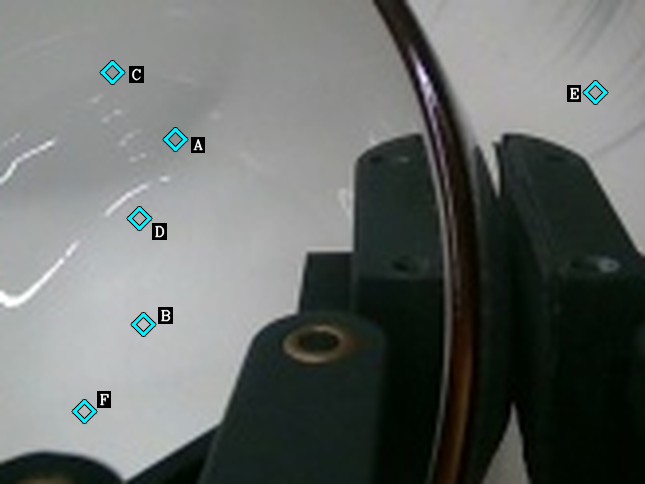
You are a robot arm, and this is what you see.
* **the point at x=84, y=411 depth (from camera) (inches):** 7
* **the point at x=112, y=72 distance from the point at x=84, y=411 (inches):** 3
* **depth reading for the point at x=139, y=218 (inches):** 7
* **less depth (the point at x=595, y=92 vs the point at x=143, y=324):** point at x=595, y=92
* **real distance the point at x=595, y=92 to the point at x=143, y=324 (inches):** 4
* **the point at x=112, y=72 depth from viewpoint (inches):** 7
